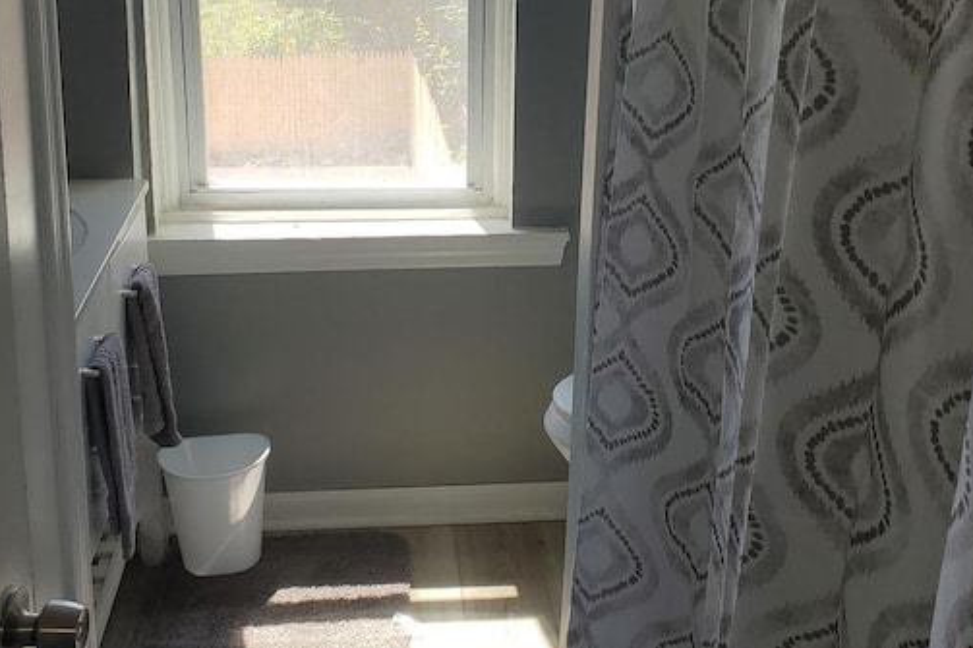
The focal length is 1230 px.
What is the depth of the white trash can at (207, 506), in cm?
267.0
